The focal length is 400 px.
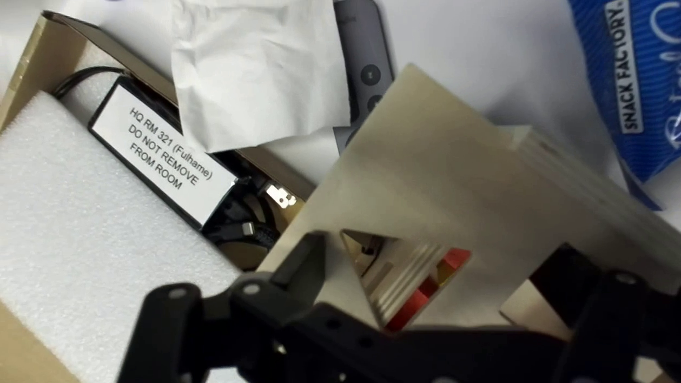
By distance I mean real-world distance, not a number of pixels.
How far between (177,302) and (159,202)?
0.585ft

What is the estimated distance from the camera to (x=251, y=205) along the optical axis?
27.7 centimetres

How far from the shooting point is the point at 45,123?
270 mm

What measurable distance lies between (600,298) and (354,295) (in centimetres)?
8.5

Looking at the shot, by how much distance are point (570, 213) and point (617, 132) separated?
9.1cm

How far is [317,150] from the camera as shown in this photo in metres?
0.278

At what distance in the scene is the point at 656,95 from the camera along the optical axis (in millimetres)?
174

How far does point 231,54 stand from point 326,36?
0.188ft

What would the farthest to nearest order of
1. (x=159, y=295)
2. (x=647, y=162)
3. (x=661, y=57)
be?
(x=647, y=162), (x=661, y=57), (x=159, y=295)

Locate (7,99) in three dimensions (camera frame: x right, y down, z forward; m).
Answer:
(-0.222, -0.061, 0.268)

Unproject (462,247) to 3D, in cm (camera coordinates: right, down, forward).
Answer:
(4.5, 2.0, 14.4)

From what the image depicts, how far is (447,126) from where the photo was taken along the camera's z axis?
13.5 centimetres

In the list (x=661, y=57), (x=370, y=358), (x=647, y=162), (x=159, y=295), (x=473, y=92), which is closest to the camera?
(x=370, y=358)

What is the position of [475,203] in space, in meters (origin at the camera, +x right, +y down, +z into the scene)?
(0.048, 0.004, 0.139)

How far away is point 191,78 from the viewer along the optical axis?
0.802 ft

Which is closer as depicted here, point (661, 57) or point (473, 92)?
point (661, 57)

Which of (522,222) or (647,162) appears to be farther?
(647,162)

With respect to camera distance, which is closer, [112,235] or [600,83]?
[600,83]

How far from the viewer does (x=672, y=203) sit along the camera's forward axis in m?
0.228

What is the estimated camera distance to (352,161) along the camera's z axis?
146 mm

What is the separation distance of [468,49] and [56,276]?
301 millimetres

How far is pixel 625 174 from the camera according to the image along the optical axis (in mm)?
209

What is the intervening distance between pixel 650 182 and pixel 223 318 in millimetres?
245
